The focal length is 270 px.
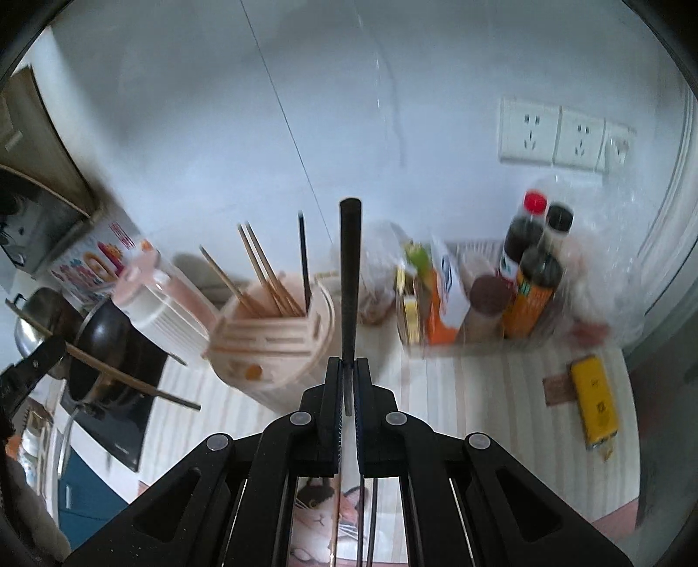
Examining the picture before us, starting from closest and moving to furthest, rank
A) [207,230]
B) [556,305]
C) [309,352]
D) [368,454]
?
[368,454]
[309,352]
[556,305]
[207,230]

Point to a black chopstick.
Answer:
[350, 270]

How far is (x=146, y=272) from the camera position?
367 millimetres

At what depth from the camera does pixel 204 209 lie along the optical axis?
0.41 m

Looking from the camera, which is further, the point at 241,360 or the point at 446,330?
the point at 446,330

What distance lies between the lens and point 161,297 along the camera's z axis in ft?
1.16

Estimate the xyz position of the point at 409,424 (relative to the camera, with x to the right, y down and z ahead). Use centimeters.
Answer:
(1.9, 3.9, 7.2)

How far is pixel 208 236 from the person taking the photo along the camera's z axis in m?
0.46

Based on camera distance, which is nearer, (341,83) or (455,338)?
(341,83)

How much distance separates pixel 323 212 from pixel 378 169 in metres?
0.11

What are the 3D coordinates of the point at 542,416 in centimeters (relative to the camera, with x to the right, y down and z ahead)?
(31.5, 19.7, 31.5)

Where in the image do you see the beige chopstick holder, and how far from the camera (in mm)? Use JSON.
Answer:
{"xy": [280, 336], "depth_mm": 256}

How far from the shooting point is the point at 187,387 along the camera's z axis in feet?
1.55

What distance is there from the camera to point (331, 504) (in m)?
0.31

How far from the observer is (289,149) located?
321 millimetres

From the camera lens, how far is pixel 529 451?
0.29 metres

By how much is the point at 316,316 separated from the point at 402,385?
0.23m

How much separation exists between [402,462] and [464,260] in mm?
400

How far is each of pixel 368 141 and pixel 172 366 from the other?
0.61 metres
